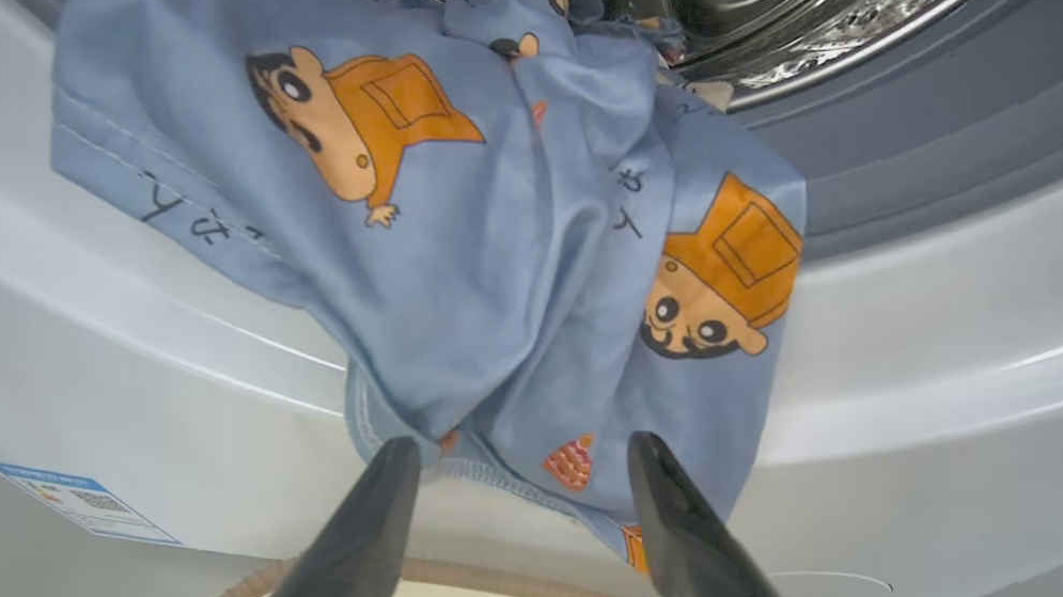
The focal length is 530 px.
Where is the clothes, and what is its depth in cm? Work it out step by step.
Location: (496, 221)
Edge pixels: (55, 56), (782, 341)
Span in the image = sqrt((782 - 55)**2 + (341 - 56)**2) = 781 px
Actual span ~ 17.9 cm
Distance = focal length * actual span / span in the image = 530 * 17.9 / 781 = 12.1 cm
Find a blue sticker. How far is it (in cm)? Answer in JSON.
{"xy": [87, 504], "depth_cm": 28.6}
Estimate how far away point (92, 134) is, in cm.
10.2
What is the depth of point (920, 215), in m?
0.13
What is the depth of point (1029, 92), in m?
0.11
